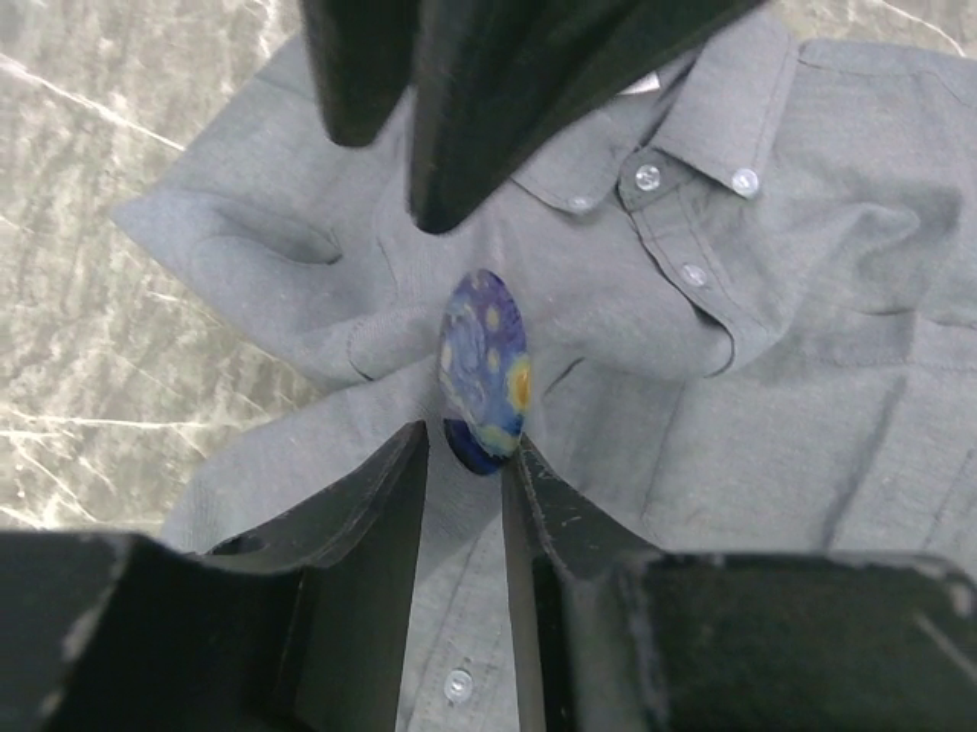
The sideways direction that takes the gripper toward the garment at (735, 258) is right.
With the camera unmoved, the horizontal direction the small pale button at (649, 176) must move in to be centred is left.
